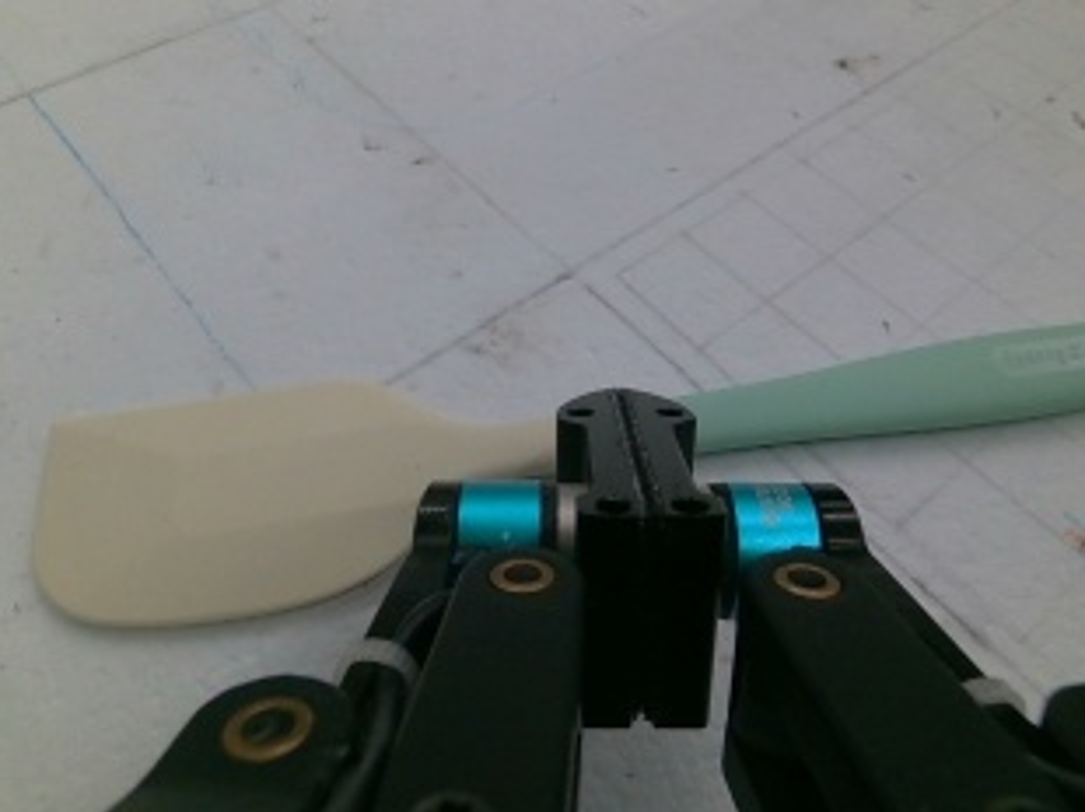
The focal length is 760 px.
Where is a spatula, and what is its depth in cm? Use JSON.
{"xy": [229, 502], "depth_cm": 12.6}
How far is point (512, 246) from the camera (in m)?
0.160
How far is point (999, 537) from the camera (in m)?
0.127
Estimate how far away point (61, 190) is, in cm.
16.5
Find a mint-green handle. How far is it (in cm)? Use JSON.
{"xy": [1044, 372], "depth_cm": 13.7}
